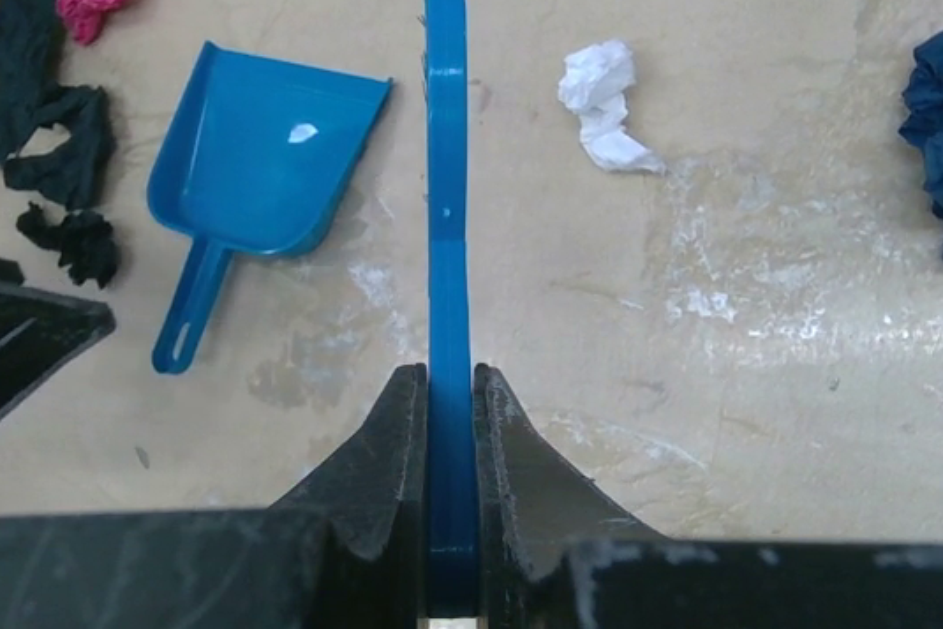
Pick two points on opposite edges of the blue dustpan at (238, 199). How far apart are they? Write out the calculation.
Physical size: about 18.3 cm
Endpoints: (164, 372), (297, 66)
Apparent size = sqrt((297 - 164)^2 + (372 - 66)^2) = 334 px
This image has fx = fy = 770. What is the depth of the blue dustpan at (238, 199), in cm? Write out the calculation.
Distance from the camera = focal length * physical size / apparent size = 770 * 18.3 / 334 = 42.2 cm
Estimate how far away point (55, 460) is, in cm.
44.6
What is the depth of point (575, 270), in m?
0.354
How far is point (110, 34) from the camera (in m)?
0.489
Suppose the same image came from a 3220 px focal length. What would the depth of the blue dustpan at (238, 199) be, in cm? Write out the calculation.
Distance from the camera = focal length * physical size / apparent size = 3220 * 18.3 / 334 = 176.4 cm
